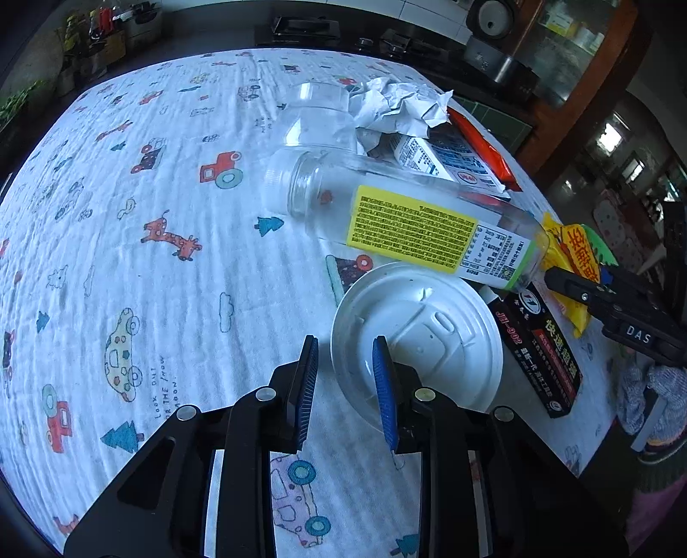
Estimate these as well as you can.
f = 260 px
**camera-to-point (361, 137) minus camera-to-point (225, 486) in metres? Leave out the unit.**
0.160

**Depth reading at point (284, 361) in metres? Leave out the unit.**
0.124

**is there a white cup lid here
Write 1 for yes and 0 for no.**
1

**red wrapper visible? Write 1 for yes and 0 for no.**
1

